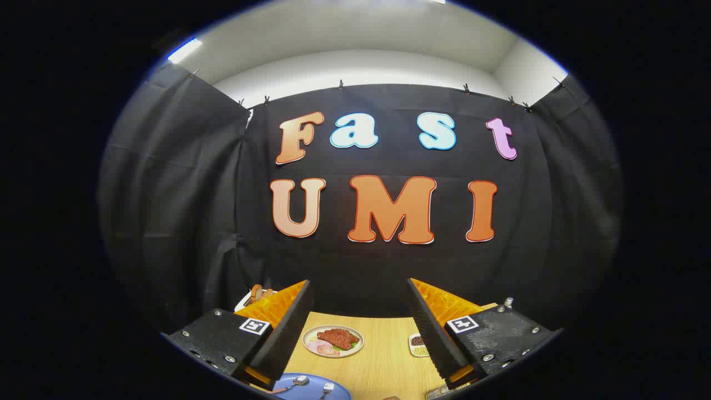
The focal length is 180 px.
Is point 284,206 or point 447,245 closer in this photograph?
point 447,245

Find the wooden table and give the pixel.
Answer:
(383,360)

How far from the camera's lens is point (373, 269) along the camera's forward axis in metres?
0.734

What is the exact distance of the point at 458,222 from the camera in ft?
2.238

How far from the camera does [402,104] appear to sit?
2.458ft

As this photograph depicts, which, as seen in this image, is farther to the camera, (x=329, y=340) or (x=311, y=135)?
(x=311, y=135)

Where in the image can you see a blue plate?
(308, 391)

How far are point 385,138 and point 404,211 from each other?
38.2 centimetres

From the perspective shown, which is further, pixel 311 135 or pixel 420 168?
pixel 311 135

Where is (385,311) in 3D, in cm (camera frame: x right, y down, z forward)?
(11.8, 55.5, 70.6)

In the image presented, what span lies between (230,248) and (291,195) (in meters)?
0.488

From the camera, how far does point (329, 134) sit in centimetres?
80.5

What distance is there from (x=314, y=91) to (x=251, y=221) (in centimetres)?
92.4

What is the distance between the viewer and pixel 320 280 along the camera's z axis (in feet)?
2.540

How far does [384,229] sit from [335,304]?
48.6cm

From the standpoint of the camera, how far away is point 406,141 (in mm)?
738

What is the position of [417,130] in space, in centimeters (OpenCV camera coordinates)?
(26.5, -40.2, 73.1)

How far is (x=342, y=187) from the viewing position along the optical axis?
77.6 centimetres

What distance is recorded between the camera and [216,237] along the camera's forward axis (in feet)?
2.327
